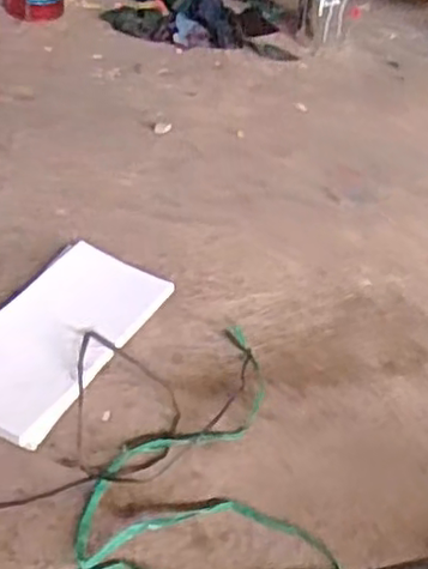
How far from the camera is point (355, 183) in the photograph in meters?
1.129

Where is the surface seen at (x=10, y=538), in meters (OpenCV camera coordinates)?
(-0.185, 0.232, 0.727)

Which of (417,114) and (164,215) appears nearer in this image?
(164,215)

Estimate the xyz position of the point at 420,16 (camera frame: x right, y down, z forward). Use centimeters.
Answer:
(43.2, -56.4, 150.5)

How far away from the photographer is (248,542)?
741 millimetres

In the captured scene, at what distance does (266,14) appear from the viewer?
4.897 ft

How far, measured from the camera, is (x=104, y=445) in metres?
0.798

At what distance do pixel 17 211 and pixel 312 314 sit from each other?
42.4 cm

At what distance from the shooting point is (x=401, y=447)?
0.792 m

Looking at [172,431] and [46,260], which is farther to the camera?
[46,260]

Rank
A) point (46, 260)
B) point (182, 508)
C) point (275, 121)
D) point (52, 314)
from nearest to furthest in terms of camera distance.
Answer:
1. point (182, 508)
2. point (52, 314)
3. point (46, 260)
4. point (275, 121)

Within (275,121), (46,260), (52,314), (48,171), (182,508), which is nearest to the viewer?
(182,508)

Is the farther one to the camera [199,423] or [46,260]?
[46,260]

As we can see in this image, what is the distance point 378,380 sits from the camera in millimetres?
859

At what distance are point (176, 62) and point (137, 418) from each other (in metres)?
0.748

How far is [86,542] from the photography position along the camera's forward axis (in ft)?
2.384

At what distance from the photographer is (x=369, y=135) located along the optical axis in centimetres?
120.5

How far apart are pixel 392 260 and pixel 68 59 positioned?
0.679 m

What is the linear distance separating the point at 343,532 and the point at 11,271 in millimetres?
513

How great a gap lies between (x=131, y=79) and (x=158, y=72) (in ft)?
0.178

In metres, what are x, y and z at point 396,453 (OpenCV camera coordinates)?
(0.192, 0.177, 0.789)

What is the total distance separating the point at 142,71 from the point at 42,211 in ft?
1.305

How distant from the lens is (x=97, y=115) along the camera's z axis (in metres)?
1.201
